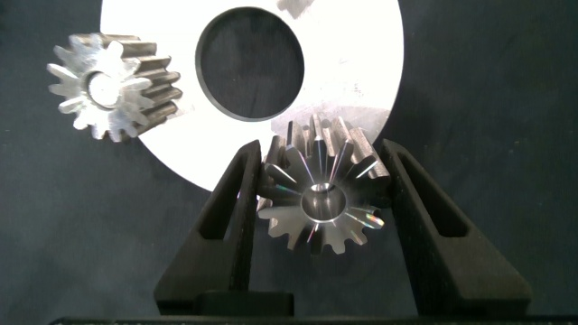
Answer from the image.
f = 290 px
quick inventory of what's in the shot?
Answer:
Two toothed gears, a pale ring-shaped plate, black gripper fingers, dark surface
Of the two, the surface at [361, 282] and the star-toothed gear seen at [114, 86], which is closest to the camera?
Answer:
the star-toothed gear seen at [114, 86]
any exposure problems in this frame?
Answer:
Yes, the pale plate is blown out to near white in places while the surroundings are quite dark.
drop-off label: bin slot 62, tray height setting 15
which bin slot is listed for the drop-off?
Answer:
Slot 62
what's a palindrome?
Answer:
It's a word or phrase that reads the same forwards and backwards, like "level".
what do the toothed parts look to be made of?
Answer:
Shiny metal, maybe steel
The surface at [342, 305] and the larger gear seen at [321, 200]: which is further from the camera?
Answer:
the surface at [342, 305]
